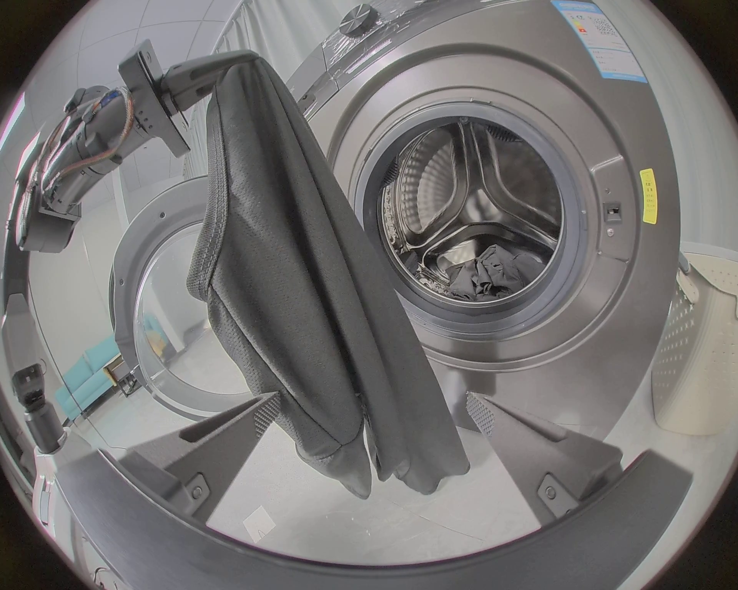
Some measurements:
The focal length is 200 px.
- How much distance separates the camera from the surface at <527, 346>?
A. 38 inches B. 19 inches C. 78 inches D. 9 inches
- D
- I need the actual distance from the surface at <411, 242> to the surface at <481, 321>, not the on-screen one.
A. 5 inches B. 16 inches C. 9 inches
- B
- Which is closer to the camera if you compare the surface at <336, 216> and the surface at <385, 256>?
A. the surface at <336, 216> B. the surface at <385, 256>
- A
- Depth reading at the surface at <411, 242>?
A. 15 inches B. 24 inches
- B
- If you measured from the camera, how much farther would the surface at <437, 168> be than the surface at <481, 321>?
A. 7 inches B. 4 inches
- A
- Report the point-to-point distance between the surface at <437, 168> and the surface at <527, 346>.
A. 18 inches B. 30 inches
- A
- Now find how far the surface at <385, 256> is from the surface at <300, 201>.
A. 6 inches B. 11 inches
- B
